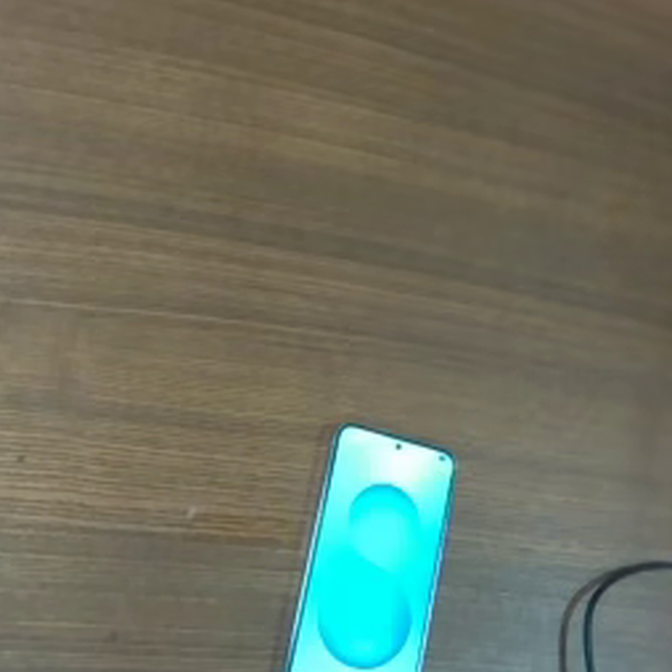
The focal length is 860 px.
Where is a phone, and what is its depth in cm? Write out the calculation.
Pixel: (384, 511)
Endpoints: (308, 565), (435, 589)
Span in the image = sqrt((435 - 308)^2 + (589 - 565)^2) = 129 px
True span ≈ 7.0 cm
Distance = focal length * true span / span in the image = 860 * 7.0 / 129 = 46.7 cm
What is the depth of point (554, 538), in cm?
48.3
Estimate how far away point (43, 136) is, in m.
0.431
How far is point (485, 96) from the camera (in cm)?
51.4
